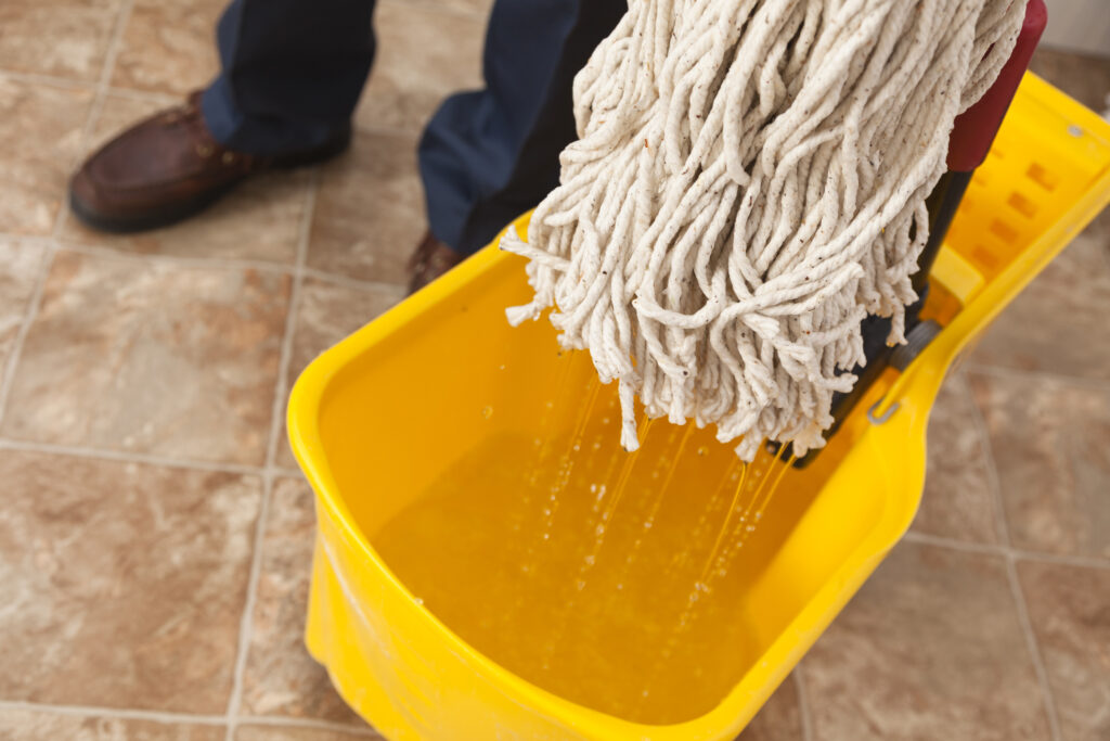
**Question:** Say the depth of the spot at pixel column 401, row 226. (in feet) Number only.
**Answer:** 5.3

**Question:** the spot at pixel column 707, row 184 vs the shoe sole at pixel column 191, row 203, which is further away
**Answer:** shoe sole at pixel column 191, row 203

**Question:** Please tell me the depth of the brown leather shoe at pixel column 170, row 170 as seen from the camera. (in feet) Number only.
**Answer:** 5.1

**Question:** Depth estimate for the spot at pixel column 1028, row 148, please. (in feet) Number only.
**Answer:** 4.1

**Question:** How far would I have to move to get from the shoe sole at pixel column 191, row 203 to the spot at pixel column 401, row 226 in a straight line, in feet? Number only.
**Answer:** 0.7

